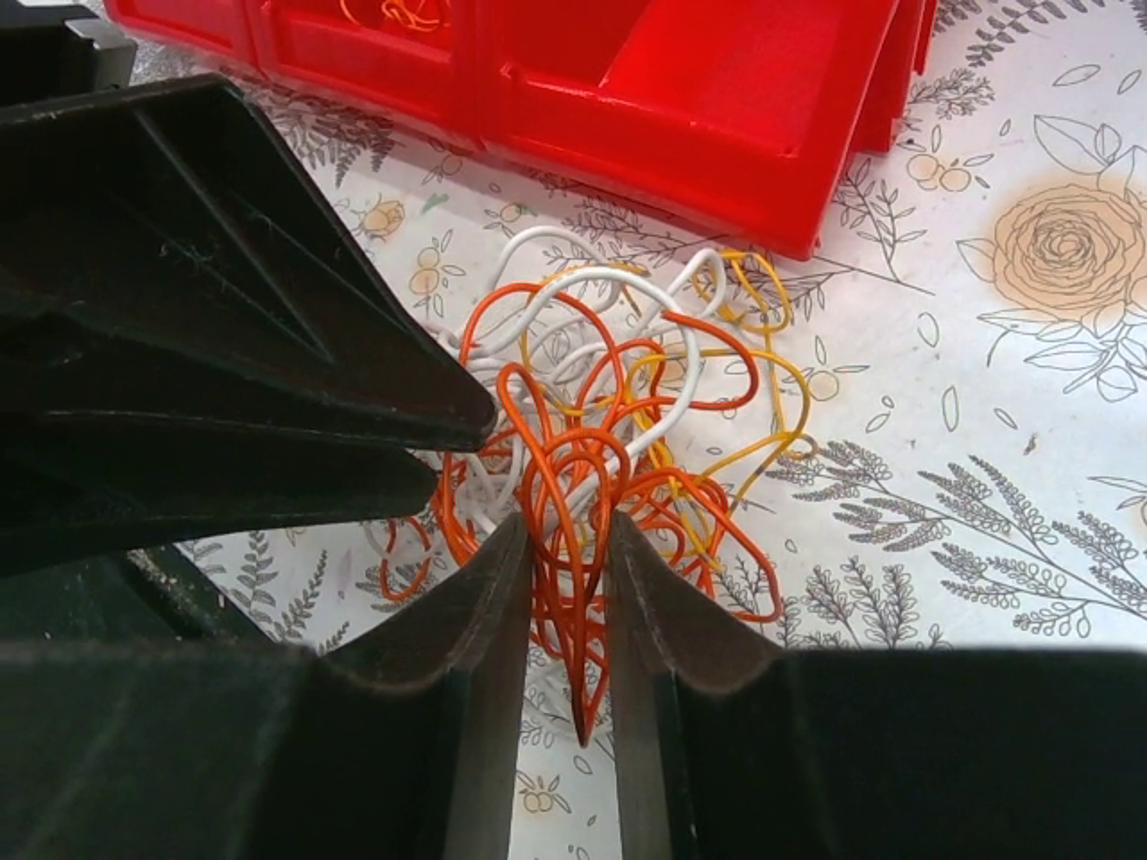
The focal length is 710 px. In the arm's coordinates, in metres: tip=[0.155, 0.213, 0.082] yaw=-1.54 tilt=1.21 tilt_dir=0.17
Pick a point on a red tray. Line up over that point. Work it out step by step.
Red tray: at (703, 120)
Spot straight below the gripper: (649, 570)
Gap right in the picture ~ 0.032 m
Gap up in the picture ~ 0.116 m
Picture right, in the arm's axes = (cos(yaw), sin(yaw)) = (cos(-1.54), sin(-1.54)) = (0.031, -1.000)
Picture up, in the arm's axes = (-sin(yaw), cos(yaw)) = (1.000, 0.031)
Move = gap right * picture right + gap up * picture up = 0.032 * (0.031, -1.000) + 0.116 * (1.000, 0.031) = (0.117, -0.028) m
New position = tip + move = (0.155, 0.213) + (0.117, -0.028) = (0.272, 0.185) m
Distance to move = sqrt(0.117**2 + (-0.028)**2) = 0.120 m
Already lined up (within 0.02 m)? 0.120 >= 0.02, so no
